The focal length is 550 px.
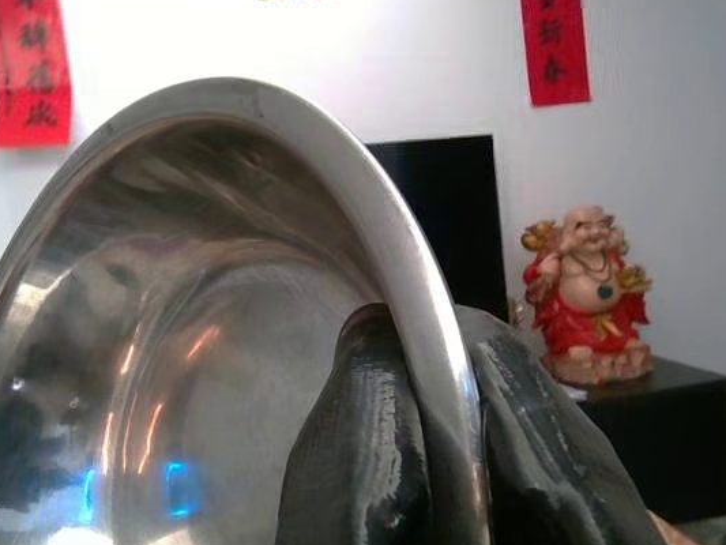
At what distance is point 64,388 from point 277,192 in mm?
102

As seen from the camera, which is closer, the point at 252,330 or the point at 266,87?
the point at 266,87

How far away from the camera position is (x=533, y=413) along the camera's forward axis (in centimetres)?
6.2

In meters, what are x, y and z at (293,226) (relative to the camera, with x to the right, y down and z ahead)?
(-0.016, -0.010, 0.123)

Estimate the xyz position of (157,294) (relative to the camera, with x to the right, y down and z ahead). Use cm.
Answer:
(-6.0, 0.7, 16.0)

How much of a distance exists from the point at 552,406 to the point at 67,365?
0.498ft

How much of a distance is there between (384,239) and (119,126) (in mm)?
79

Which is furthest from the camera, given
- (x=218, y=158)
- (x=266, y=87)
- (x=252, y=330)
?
(x=252, y=330)

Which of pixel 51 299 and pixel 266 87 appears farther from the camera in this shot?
pixel 51 299

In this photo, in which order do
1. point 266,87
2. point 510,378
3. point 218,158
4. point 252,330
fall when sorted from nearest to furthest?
1. point 510,378
2. point 266,87
3. point 218,158
4. point 252,330

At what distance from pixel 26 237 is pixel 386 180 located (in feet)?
0.407

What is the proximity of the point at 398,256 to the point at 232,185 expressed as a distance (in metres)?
0.065

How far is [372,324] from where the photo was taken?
0.244ft

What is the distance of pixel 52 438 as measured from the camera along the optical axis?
0.535 ft

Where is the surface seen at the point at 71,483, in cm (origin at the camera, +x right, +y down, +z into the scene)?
(-8.8, 6.3, 16.1)

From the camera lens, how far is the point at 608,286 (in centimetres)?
123.6

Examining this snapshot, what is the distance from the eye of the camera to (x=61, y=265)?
0.157 metres

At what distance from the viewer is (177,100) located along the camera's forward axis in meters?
0.104

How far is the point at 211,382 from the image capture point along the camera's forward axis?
15.0 centimetres

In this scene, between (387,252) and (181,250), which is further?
(181,250)

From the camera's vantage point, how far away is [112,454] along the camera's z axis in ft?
0.536

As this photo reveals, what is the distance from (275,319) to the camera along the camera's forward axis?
13.5 centimetres

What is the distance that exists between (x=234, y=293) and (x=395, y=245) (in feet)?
0.279
